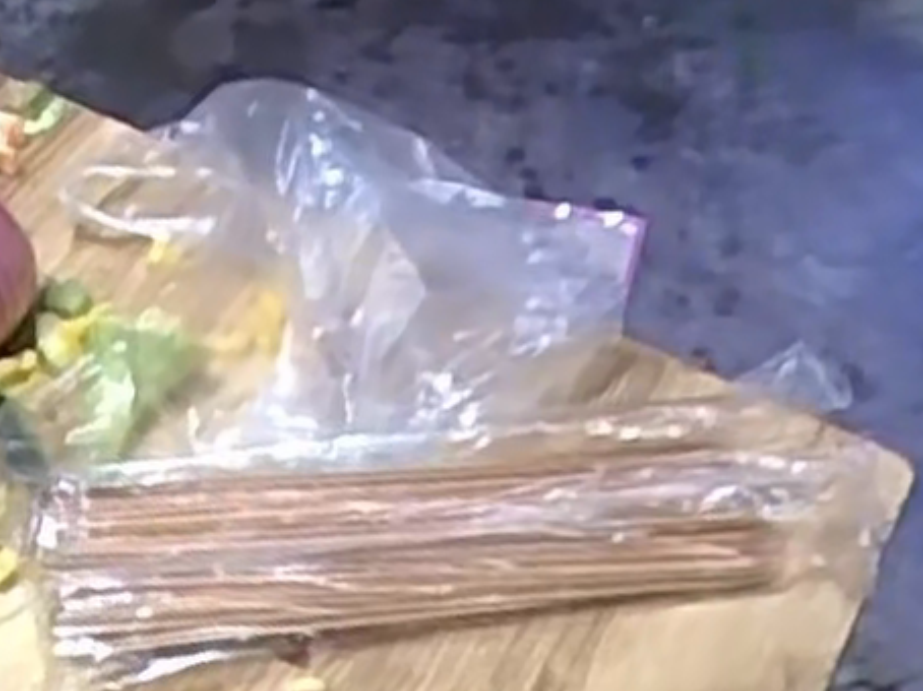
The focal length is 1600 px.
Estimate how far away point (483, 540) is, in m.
0.631
